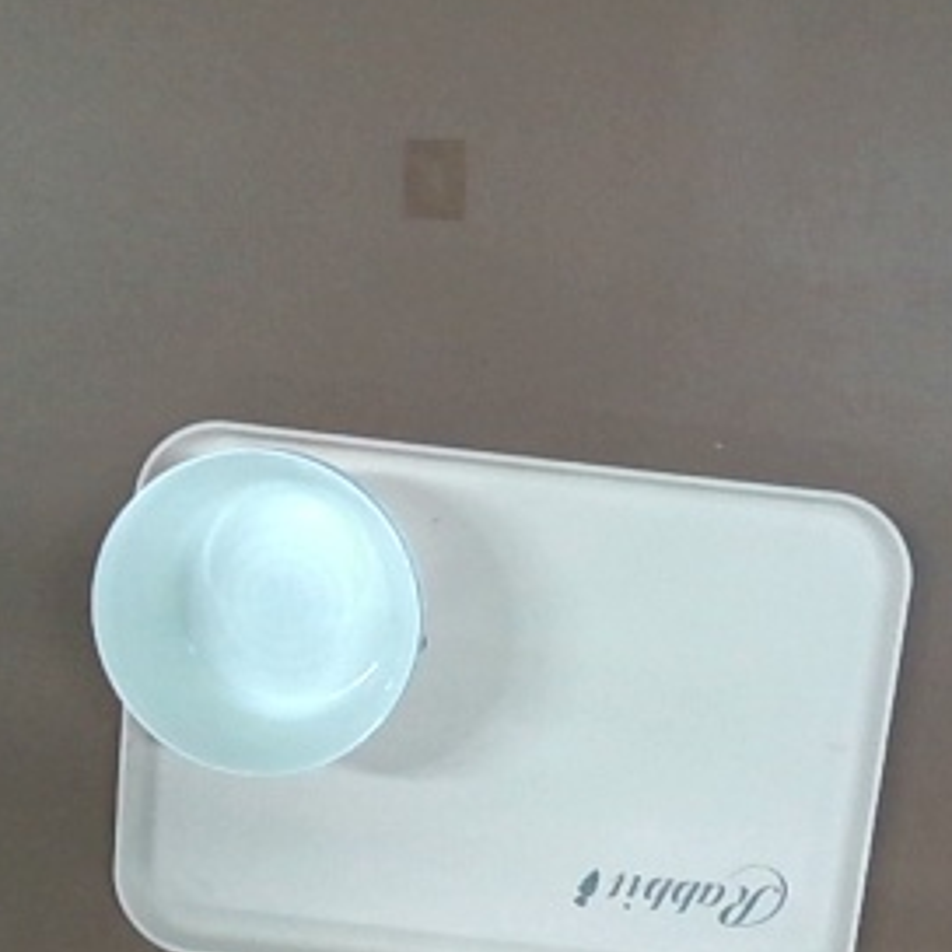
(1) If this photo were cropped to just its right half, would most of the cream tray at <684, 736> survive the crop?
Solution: yes
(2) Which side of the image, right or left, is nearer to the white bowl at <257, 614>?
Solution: left
